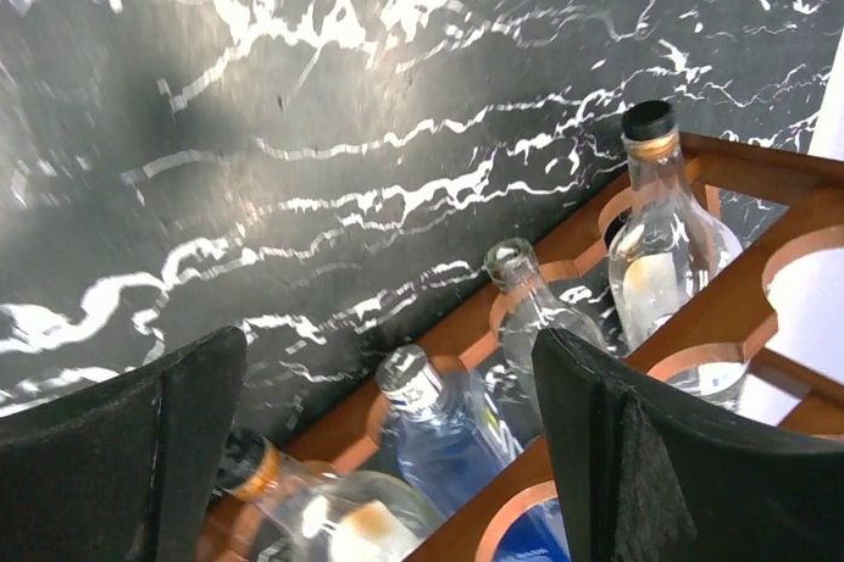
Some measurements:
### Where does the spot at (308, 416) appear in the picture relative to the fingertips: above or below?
below

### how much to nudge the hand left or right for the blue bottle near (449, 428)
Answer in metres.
right by 0.026 metres

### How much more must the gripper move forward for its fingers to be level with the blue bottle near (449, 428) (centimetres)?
4.5 centimetres

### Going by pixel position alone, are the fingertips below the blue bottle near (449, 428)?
no

